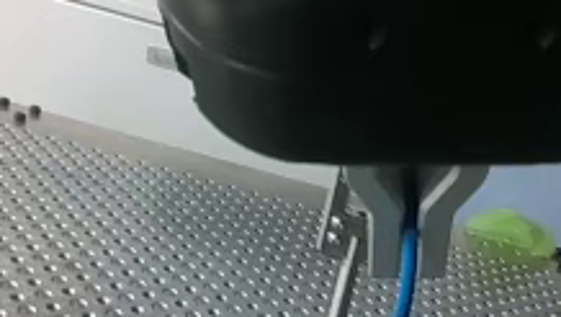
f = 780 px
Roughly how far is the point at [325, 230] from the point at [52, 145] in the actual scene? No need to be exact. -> roughly 420 mm
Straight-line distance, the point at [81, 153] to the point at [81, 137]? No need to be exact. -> roughly 42 mm
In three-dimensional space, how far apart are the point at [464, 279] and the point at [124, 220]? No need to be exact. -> roughly 260 mm
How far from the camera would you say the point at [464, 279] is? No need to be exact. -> roughly 595 mm
